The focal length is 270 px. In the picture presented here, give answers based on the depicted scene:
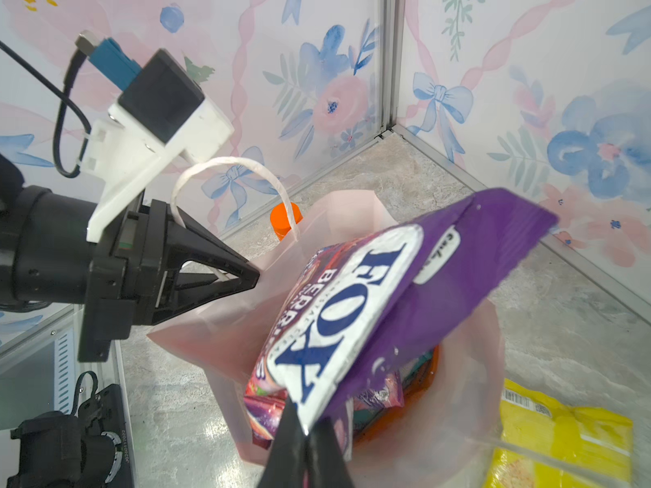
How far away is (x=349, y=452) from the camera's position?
6.4 cm

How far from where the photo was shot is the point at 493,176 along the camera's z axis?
0.530 m

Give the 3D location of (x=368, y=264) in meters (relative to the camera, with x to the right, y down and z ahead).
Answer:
(0.015, 0.007, 0.097)

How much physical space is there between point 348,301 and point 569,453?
1.276 feet

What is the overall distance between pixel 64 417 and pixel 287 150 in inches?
21.46

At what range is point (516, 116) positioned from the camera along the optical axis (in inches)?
17.46

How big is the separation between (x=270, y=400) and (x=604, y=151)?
492mm

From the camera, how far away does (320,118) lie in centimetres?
59.8

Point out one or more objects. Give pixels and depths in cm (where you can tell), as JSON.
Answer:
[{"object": "rope handle", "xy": [243, 163]}, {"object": "purple packet", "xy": [381, 304], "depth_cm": 7.7}]

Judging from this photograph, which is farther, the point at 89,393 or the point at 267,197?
the point at 267,197

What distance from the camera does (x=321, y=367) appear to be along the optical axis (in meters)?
0.074

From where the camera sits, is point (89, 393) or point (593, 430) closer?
point (593, 430)

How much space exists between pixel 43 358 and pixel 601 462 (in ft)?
2.818

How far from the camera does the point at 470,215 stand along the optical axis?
8.8 centimetres

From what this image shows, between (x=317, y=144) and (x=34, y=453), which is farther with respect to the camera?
(x=317, y=144)

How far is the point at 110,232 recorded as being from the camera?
0.137 m

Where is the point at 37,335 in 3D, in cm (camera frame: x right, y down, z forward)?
(-59.6, 17.8, 52.3)

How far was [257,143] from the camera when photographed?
1.792 feet
